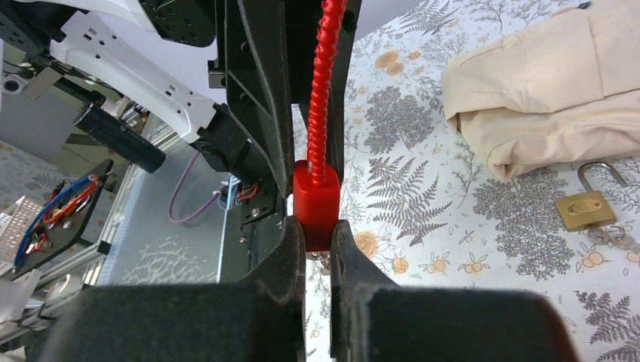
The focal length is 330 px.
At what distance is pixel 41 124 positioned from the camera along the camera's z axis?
6.758 ft

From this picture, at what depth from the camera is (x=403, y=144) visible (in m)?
0.47

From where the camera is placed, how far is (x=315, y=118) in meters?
0.12

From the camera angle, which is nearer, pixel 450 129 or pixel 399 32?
pixel 450 129

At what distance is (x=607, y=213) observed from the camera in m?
0.28

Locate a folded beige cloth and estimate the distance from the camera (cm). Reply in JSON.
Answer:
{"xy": [543, 84], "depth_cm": 34.4}

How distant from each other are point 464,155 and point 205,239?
0.45 m

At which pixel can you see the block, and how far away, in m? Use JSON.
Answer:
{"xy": [315, 200], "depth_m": 0.134}

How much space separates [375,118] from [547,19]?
253 mm

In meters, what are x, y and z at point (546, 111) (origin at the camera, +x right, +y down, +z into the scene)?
(0.229, -0.075, 0.332)

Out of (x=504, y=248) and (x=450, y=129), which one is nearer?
(x=504, y=248)

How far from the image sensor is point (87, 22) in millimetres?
388

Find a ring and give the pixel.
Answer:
(324, 261)

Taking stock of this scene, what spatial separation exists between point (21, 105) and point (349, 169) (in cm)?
246.8

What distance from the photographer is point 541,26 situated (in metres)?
0.40

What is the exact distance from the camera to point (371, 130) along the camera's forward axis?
0.52 m

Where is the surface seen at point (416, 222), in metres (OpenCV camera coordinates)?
(0.111, 0.045, 0.389)

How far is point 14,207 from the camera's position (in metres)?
1.20

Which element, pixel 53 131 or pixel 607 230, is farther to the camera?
pixel 53 131

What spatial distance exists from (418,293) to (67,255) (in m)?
1.25
